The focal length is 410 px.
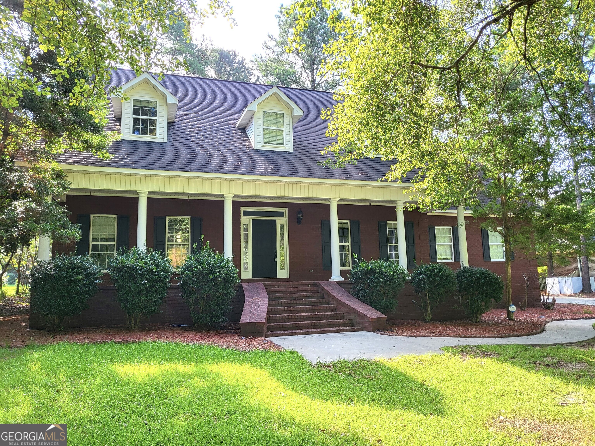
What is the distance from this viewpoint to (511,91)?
40.1 ft

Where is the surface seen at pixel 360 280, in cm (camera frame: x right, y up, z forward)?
(181, -166, 1162)

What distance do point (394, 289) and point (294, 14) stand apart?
731 cm

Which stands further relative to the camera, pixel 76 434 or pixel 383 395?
pixel 383 395

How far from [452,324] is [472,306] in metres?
0.92

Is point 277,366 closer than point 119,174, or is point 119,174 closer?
point 277,366

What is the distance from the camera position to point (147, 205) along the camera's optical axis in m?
13.0

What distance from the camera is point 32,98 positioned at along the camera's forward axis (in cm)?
851

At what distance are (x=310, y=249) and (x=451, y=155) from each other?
6.06 m

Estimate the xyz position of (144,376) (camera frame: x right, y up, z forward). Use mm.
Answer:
(-1889, -1891, 5008)

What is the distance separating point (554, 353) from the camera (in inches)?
289

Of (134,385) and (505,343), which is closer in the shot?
(134,385)

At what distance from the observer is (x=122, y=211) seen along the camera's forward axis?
12742 mm

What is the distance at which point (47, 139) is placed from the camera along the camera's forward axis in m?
9.21

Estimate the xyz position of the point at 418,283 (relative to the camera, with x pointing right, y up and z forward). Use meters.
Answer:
(3.45, -1.74, 11.63)

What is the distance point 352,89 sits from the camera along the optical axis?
887 cm

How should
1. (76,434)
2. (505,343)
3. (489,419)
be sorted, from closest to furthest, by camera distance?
(76,434) → (489,419) → (505,343)

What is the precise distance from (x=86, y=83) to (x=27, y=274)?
15.1 feet

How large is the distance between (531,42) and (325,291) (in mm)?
7768

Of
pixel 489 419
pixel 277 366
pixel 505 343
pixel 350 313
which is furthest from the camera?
pixel 350 313

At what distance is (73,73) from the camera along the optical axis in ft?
30.1

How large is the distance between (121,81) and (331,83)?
702 inches

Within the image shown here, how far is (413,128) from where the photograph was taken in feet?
28.9
